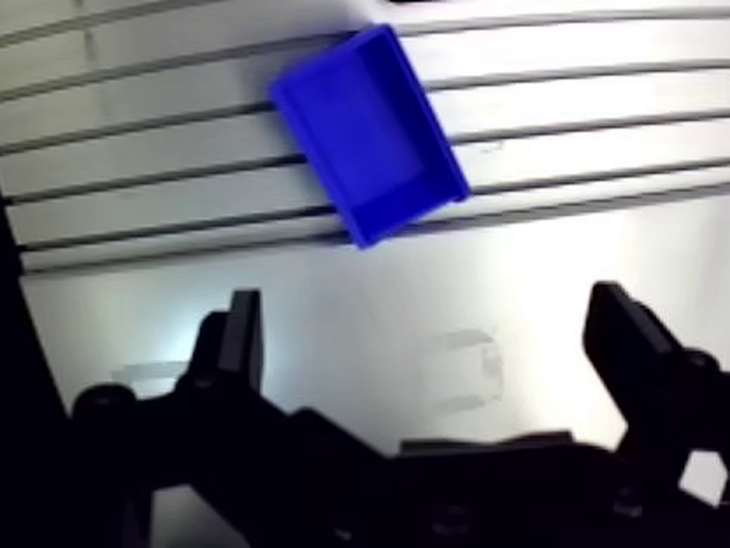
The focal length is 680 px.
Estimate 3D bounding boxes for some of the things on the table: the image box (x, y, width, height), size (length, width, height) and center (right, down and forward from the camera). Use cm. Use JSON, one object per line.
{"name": "blue plastic bin", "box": [270, 26, 199, 222], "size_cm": [15.7, 11.4, 2.9], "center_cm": [0.5, -11.4, 55.8]}

